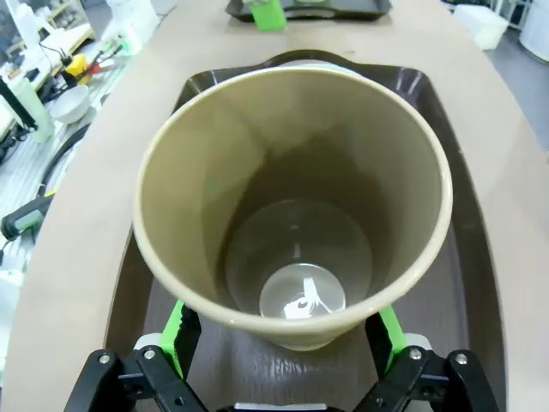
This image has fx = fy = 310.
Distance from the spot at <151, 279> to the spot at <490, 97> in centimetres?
The segment joining the spot at <490, 97> and the spot at <151, 279> has a length of 44.8 cm.
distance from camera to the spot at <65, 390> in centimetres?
The spot at <65, 390> is at a depth of 19.5 cm.
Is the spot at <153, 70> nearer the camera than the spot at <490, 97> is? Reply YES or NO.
NO.
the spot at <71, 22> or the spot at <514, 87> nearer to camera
When the spot at <71, 22> and the spot at <514, 87> are compared by distance to the camera, the closer is the spot at <514, 87>.
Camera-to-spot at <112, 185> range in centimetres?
The estimated depth of the spot at <112, 185> from the camera is 30.4 cm.
